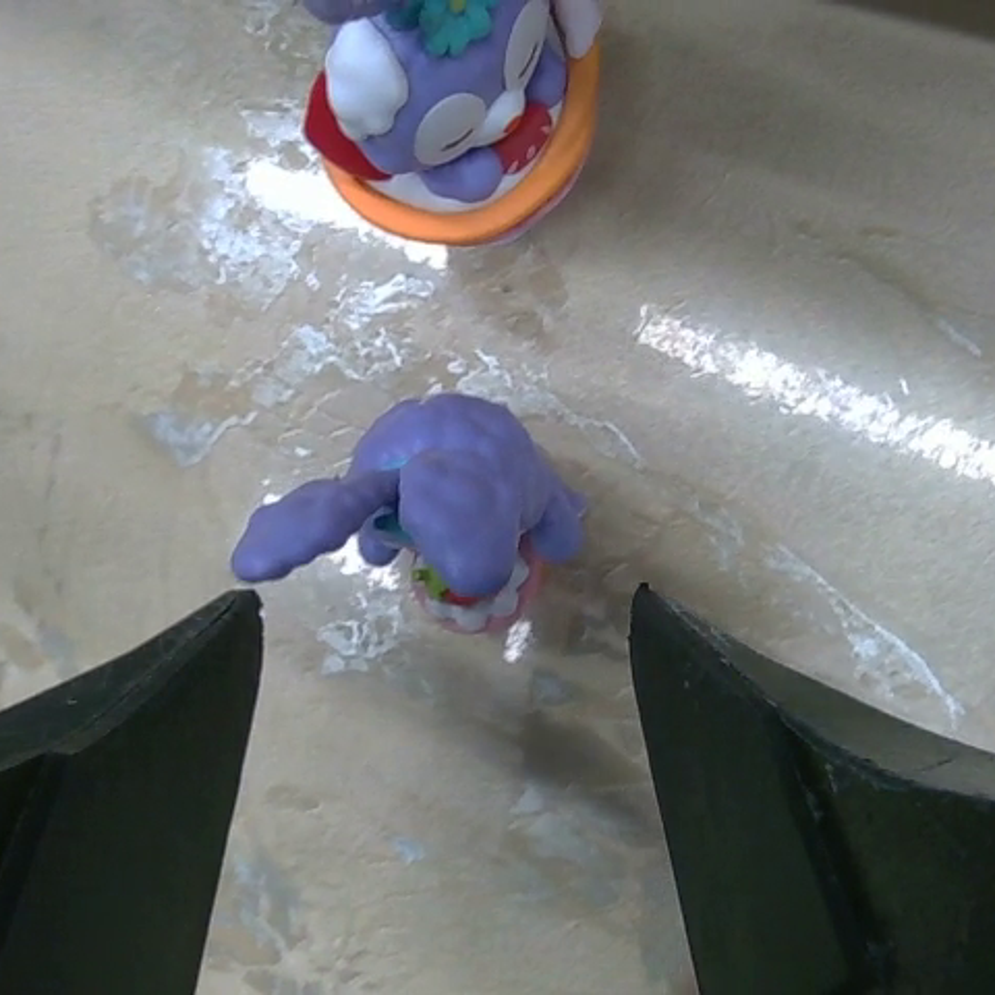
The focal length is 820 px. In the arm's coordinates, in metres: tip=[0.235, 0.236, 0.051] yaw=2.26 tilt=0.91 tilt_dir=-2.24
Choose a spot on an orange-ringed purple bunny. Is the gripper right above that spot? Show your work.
Orange-ringed purple bunny: pixel (455, 125)
Going straight down, the gripper lands at: (491, 588)
Error right in the picture ≈ 0.010 m (measured in the arm's xy plane; from this camera angle, the point appears left of the landing spot)
Error up in the picture ≈ 0.076 m
Picture right, in the arm's axes = (cos(yaw), sin(yaw)) = (cos(2.26), sin(2.26)) = (-0.636, 0.772)
Picture up, in the arm's axes = (-sin(yaw), cos(yaw)) = (-0.772, -0.636)
Move = error right * picture right + error up * picture up = 0.010 * (-0.636, 0.772) + 0.076 * (-0.772, -0.636) = (-0.065, -0.041) m
New position = tip + move = (0.235, 0.236) + (-0.065, -0.041) = (0.170, 0.195) m
Length of the move = sqrt((-0.065)^2 + (-0.041)^2) = 0.077 m
Lined up (within 0.02 m)? 0.077 >= 0.02, so no
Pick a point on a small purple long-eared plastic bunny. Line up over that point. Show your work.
Small purple long-eared plastic bunny: pixel (465, 498)
Going straight down, the gripper lands at: (491, 588)
Error right in the picture ≈ 0.015 m (measured in the arm's xy plane; from this camera angle, the point appears left of the landing spot)
Error up in the picture ≈ 0.020 m
Picture right, in the arm's axes = (cos(yaw), sin(yaw)) = (cos(2.26), sin(2.26)) = (-0.636, 0.772)
Picture up, in the arm's axes = (-sin(yaw), cos(yaw)) = (-0.772, -0.636)
Move = error right * picture right + error up * picture up = 0.015 * (-0.636, 0.772) + 0.020 * (-0.772, -0.636) = (-0.025, -0.001) m
New position = tip + move = (0.235, 0.236) + (-0.025, -0.001) = (0.210, 0.235) m
Length of the move = sqrt((-0.025)^2 + (-0.001)^2) = 0.025 m
Already lined up (within 0.02 m)? 0.025 >= 0.02, so no
